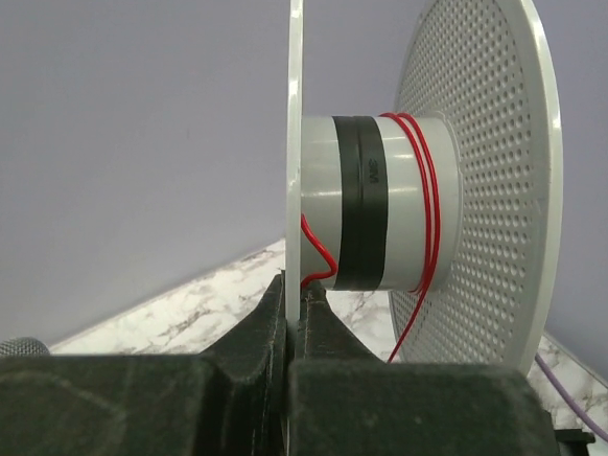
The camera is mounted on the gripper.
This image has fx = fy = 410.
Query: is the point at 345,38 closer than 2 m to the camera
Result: yes
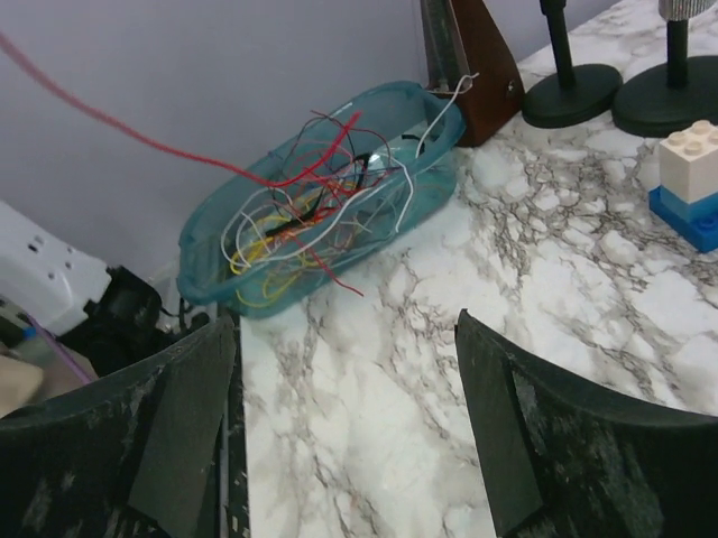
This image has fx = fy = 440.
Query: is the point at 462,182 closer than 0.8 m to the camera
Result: yes
